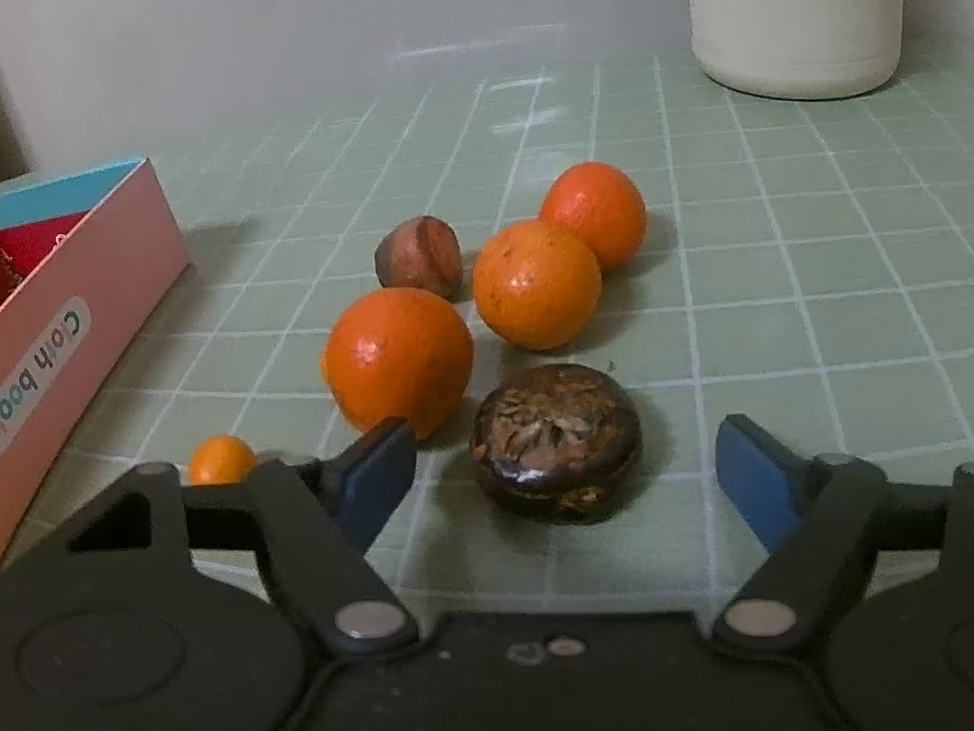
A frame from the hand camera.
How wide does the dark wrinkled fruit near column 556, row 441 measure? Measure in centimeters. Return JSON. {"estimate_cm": 4.0}
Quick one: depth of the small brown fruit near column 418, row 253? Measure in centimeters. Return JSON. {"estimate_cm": 21.7}
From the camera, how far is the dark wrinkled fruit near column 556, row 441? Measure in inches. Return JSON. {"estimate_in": 5.7}
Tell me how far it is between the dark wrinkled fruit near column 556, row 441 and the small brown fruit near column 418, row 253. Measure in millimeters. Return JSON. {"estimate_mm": 97}
